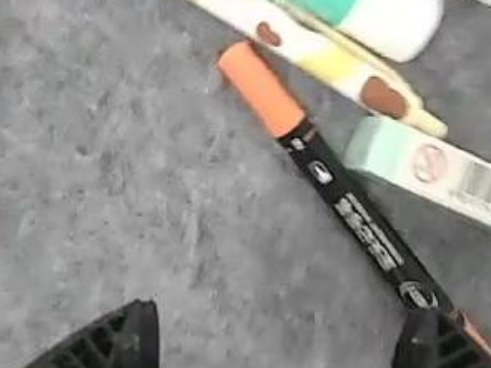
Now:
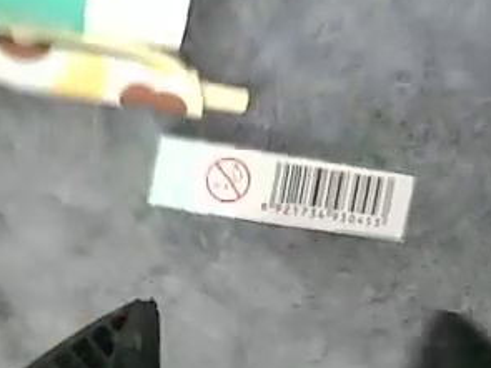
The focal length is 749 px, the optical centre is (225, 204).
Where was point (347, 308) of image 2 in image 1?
[470, 305]
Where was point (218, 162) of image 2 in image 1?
[424, 147]
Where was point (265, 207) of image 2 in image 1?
[451, 193]
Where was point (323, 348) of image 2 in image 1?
hidden
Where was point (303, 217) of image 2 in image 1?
[477, 209]
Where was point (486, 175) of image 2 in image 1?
out of view
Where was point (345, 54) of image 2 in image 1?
out of view
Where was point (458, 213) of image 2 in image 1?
out of view
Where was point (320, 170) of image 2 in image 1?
out of view
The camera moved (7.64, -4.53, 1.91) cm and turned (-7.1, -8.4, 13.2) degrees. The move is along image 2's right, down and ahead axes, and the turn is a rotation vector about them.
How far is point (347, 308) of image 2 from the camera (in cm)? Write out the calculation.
Match in image 1: (470, 305)
Lens distortion: small
With the camera's turn undone = (470, 305) rotated by (7.1, 8.4, -13.2) degrees = (604, 141)
Shift in x = 604 - 347 = 257 px
Pixels from centre = 604 - 225 = 379 px
Depth = (focal length · move right - pixels from centre · move ahead) / shift = (749 · 7.64 - 379 · 1.91) / 257 = (5722.36 - 723.89) / 257 = 4998.47 / 257 = 19.4 cm
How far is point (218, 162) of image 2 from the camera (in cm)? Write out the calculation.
Match in image 1: (424, 147)
Lens distortion: small
With the camera's turn undone = (424, 147) rotated by (7.1, 8.4, -13.2) degrees = (521, -13)
Shift in x = 521 - 218 = 303 px
Pixels from centre = 521 - 225 = 296 px
Depth = (focal length · move right - pixels from centre · move ahead) / shift = (749 · 7.64 - 296 · 1.91) / 303 = (5722.36 - 565.36) / 303 = 5157 / 303 = 17.0 cm
